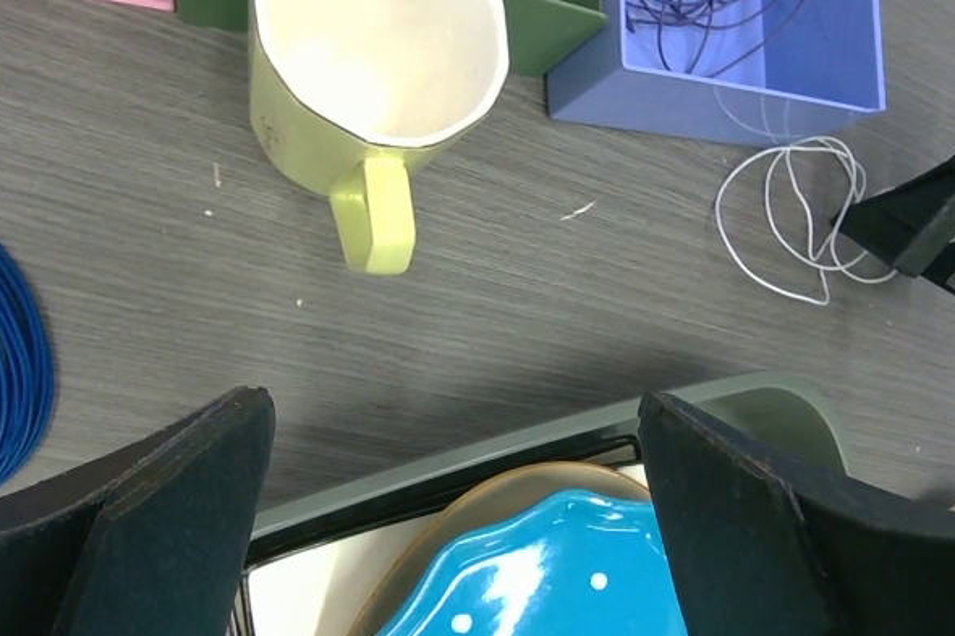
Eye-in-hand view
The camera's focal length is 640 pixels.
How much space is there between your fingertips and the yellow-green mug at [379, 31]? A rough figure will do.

6 inches from the fingertips.

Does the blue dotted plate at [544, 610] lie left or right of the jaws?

For the blue dotted plate at [544, 610], it's right.

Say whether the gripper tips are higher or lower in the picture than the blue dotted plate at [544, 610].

The gripper tips are higher in the picture.

